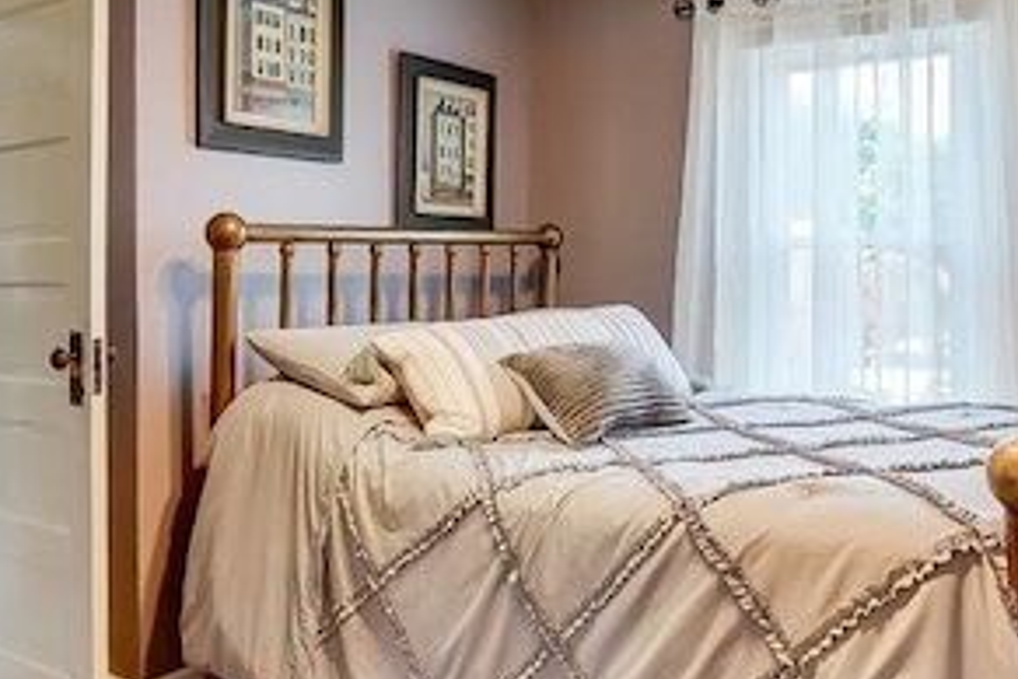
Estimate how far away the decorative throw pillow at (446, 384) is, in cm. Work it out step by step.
Edge pixels: (375, 342), (536, 419)
Real span ≈ 42.6 cm
Span in pixels = √((536 − 375)² + (419 − 342)²) = 178 px
Focal length ≈ 1000 px
Distance = focal length × real span / span in pixels = 1000 × 42.6 / 178 = 239.3 cm
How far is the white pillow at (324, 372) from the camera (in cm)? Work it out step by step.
Edge pixels: (246, 335), (396, 331)
Real span ≈ 37.2 cm
Span in pixels = √((396 − 246)² + (335 − 331)²) = 150 px
Distance = focal length × real span / span in pixels = 1000 × 37.2 / 150 = 248.0 cm
